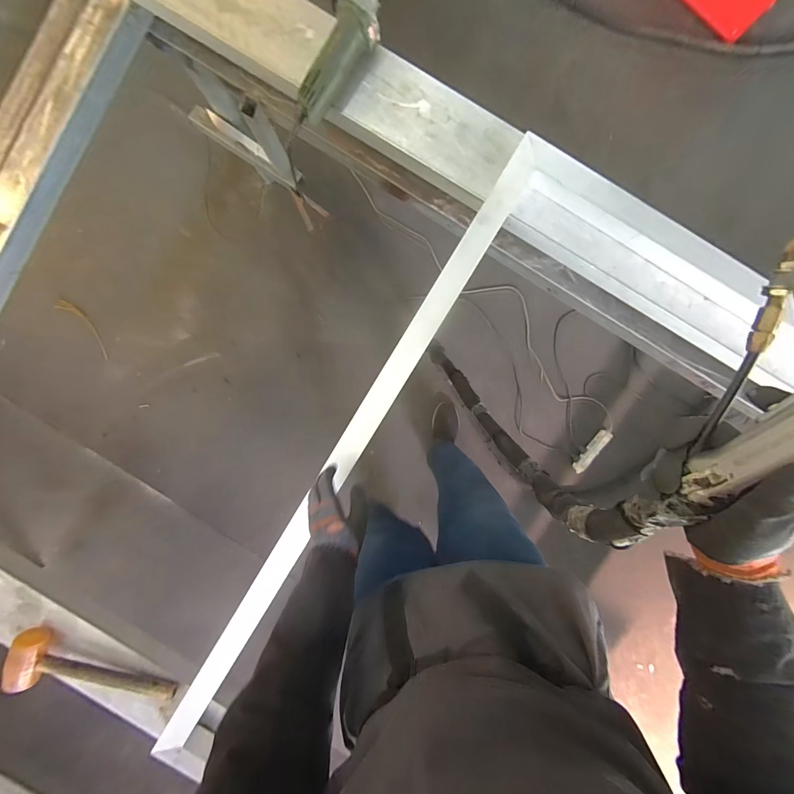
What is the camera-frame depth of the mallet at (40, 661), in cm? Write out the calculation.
Opposite edges: (0, 677), (178, 684)
True size parallel to the image plane ≈ 38.5 cm
Size in pixels = √((178 − 0)² + (684 − 677)²) = 178 px
Focal length ≈ 340 px
Depth = focal length × true size / size in pixels = 340 × 38.5 / 178 = 73.5 cm
